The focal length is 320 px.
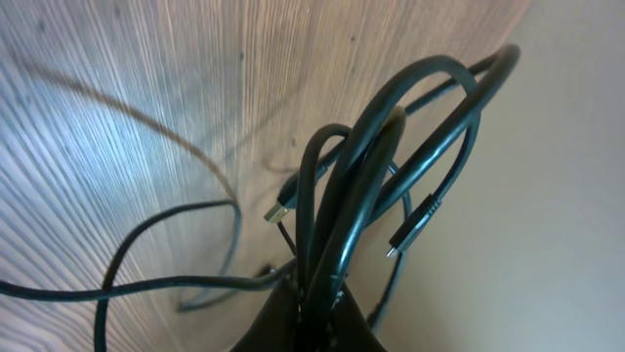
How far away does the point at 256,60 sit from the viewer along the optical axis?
0.233 meters

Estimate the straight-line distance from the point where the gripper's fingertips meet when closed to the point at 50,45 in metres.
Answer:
0.177

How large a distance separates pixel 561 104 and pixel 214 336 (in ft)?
2.495

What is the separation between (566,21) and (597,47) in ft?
0.151

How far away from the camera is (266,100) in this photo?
268mm

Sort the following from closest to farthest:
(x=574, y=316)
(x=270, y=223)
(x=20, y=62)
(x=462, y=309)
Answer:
(x=20, y=62)
(x=270, y=223)
(x=574, y=316)
(x=462, y=309)

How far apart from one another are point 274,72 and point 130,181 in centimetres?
14.4

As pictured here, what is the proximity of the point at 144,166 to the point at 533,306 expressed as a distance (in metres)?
0.612

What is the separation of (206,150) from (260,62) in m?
0.089

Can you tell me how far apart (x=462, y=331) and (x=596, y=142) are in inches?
18.68

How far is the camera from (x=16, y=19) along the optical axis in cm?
14.5

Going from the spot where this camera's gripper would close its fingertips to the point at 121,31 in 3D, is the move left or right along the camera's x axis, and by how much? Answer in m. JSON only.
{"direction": "left", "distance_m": 0.104}

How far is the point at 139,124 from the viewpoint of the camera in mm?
219

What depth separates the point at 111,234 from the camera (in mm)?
283

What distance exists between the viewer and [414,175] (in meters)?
0.087

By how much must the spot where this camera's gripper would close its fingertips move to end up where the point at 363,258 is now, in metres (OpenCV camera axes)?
(0.141, 0.192, 0.781)

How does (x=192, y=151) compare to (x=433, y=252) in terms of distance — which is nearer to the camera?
(x=192, y=151)

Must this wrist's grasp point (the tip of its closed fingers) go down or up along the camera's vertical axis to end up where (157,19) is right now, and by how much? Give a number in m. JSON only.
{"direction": "up", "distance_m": 0.123}

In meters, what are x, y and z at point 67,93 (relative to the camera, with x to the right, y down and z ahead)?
(-0.140, -0.048, 0.179)

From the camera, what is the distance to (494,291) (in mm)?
577

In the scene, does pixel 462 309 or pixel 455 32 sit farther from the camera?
pixel 462 309

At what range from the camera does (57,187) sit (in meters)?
0.218

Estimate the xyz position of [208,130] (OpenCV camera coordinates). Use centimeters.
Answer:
(-8.5, -3.8, 25.8)

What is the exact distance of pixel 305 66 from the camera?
10.41 inches

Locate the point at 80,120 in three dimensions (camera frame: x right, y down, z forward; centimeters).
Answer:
(-14.4, -3.5, 19.4)

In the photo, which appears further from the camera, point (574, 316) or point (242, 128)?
point (574, 316)

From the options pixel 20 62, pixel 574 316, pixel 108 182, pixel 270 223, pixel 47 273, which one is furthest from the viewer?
pixel 574 316
